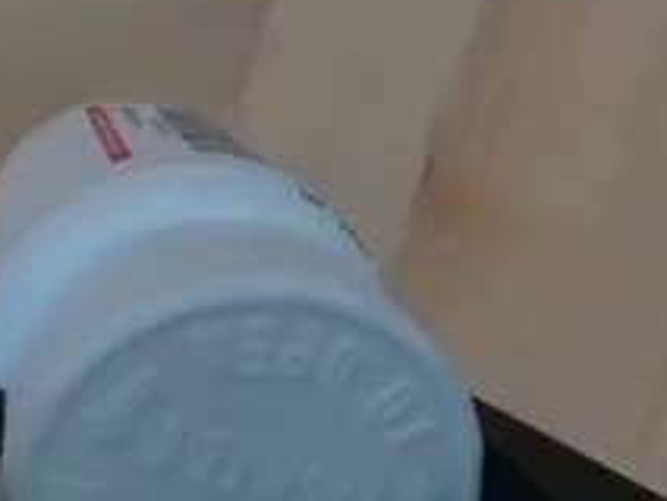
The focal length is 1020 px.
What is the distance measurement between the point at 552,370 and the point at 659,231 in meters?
0.04

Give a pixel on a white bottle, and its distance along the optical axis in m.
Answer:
(209, 442), 0.085 m

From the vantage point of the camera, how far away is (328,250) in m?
0.10

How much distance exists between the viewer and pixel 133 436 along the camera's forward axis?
0.08 meters

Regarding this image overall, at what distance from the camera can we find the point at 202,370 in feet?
0.28

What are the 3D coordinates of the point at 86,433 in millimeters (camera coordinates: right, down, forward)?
(-21, 15, 82)

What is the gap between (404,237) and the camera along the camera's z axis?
0.775ft

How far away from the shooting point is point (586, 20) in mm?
245

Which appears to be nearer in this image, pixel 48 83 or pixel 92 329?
pixel 92 329

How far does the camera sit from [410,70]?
0.754 feet

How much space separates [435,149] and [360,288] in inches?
5.85

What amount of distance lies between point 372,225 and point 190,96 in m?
0.05

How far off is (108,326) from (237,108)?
137 mm

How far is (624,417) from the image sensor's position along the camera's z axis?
27.0cm

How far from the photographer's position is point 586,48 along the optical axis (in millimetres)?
247

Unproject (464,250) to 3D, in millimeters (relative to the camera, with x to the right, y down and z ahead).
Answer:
(28, 0, 243)
